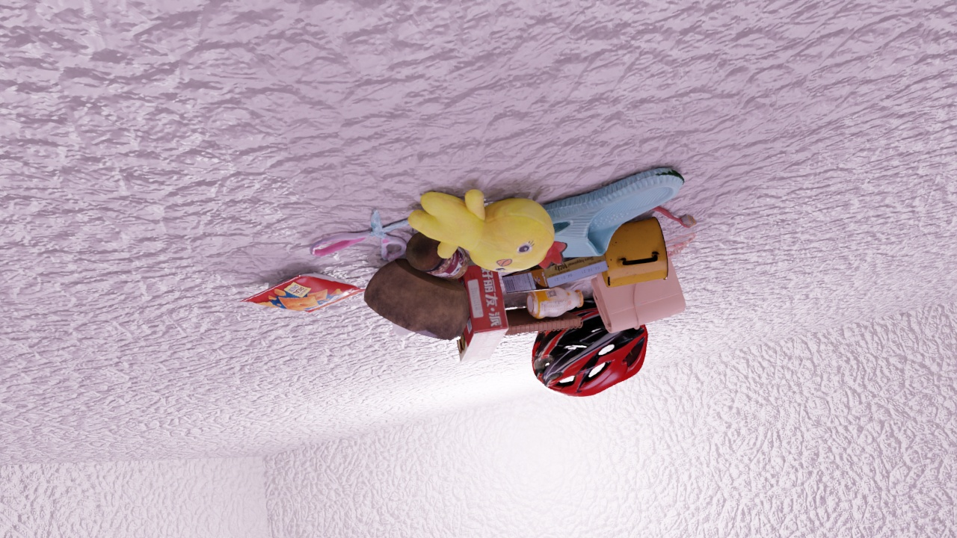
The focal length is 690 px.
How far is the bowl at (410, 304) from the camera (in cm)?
103.4
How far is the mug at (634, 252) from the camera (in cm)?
106.4
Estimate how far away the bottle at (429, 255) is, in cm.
98.2
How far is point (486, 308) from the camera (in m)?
1.149
